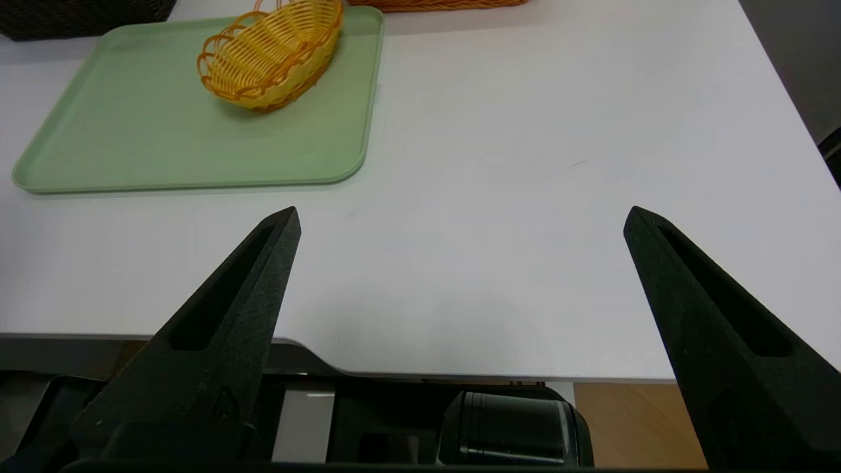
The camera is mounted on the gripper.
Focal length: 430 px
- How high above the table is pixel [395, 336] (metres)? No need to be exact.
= 0.00
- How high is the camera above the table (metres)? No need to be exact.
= 0.31
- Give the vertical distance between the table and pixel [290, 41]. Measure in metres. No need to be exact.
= 0.02
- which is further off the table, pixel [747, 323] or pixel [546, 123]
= pixel [747, 323]
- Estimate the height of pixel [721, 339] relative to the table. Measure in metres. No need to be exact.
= 0.23
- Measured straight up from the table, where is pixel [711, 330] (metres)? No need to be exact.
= 0.23
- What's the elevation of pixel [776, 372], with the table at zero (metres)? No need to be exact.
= 0.24
